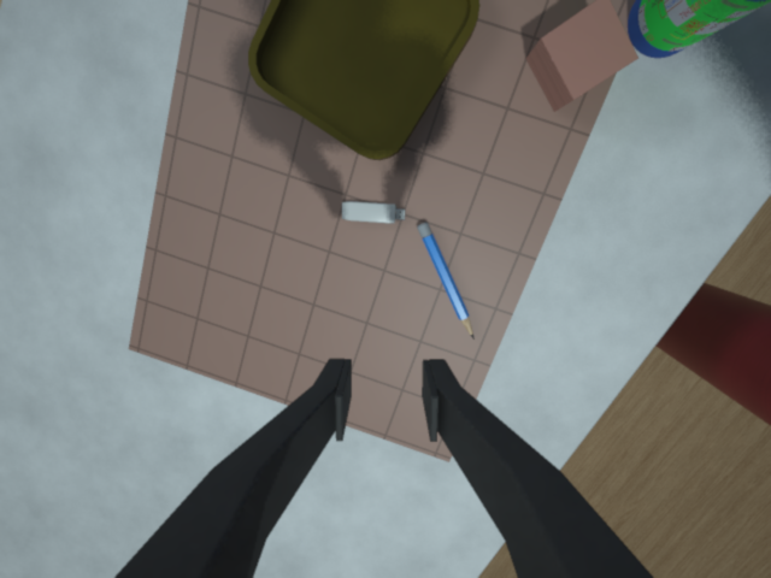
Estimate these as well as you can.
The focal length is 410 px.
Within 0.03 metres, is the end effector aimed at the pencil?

no

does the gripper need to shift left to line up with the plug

yes

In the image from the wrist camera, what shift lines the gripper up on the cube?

The move is 0.111 metres to the right and 0.156 metres up.

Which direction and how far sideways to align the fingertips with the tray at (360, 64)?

Best guess: 0.019 metres to the left.

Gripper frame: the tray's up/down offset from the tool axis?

A correction of 0.167 metres up.

